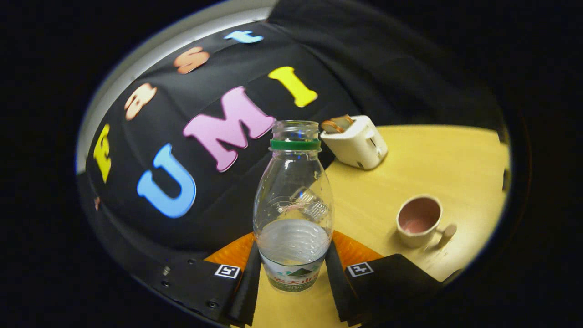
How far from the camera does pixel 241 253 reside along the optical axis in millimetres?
92

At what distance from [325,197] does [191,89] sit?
0.81 m

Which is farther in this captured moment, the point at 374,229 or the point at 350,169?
the point at 350,169

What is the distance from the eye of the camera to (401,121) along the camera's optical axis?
772 mm

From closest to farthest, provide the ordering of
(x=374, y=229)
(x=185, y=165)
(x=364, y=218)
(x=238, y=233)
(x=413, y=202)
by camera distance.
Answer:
1. (x=413, y=202)
2. (x=374, y=229)
3. (x=364, y=218)
4. (x=185, y=165)
5. (x=238, y=233)

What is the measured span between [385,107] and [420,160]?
67.6 cm

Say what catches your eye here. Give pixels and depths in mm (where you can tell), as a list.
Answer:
- orange coaster (355, 253): 89 mm
- clear plastic bottle (293, 205)
- cream toaster (355, 141): 409 mm
- pale cup (418, 221)

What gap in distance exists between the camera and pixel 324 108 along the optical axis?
2.512 feet

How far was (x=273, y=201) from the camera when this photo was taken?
92 millimetres

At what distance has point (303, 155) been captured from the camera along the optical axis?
0.09 m

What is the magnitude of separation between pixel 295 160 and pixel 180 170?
0.65 m

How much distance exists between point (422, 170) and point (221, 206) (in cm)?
75.8

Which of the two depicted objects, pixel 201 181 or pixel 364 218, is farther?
pixel 201 181

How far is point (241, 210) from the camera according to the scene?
624mm

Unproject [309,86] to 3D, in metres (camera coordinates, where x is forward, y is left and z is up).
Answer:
(0.723, -0.082, 0.543)

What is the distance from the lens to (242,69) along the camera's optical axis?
57.4 cm

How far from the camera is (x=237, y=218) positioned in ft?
2.03

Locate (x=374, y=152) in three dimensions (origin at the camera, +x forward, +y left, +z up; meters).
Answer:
(0.432, -0.259, 0.066)
